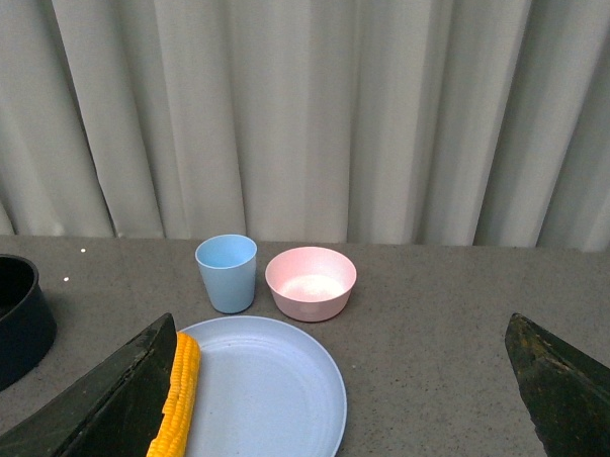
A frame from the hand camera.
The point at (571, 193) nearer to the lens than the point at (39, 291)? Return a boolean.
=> false
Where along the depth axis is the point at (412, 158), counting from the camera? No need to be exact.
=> The point at (412, 158) sits about 605 mm away.
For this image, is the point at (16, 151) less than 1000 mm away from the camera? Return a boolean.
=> true
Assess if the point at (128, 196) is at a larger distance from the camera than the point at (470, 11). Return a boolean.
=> true
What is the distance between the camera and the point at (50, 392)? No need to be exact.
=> Estimated at 422 mm.
